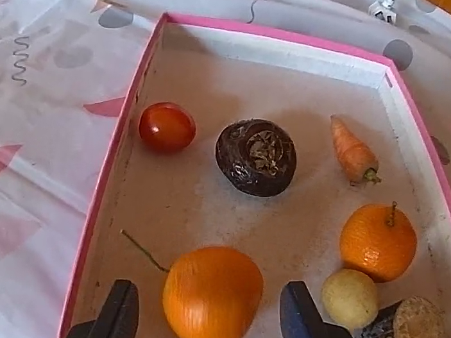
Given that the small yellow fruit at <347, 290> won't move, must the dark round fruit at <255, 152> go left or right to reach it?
right

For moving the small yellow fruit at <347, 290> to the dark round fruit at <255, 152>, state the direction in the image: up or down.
up

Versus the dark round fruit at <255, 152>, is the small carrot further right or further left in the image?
right

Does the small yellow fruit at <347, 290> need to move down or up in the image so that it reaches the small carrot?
up

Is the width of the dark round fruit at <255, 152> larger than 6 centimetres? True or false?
false

